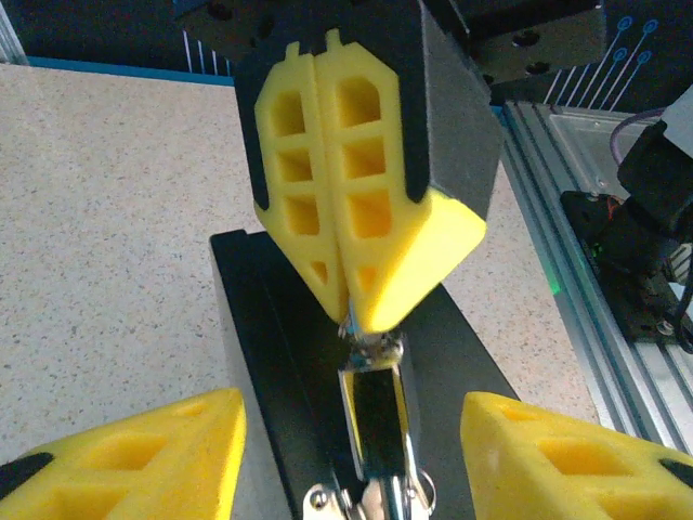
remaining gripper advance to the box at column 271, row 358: 4.1 cm
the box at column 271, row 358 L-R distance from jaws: 2.7 cm to the left
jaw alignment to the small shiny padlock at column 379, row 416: 0.6 cm to the right, then 0.5 cm down
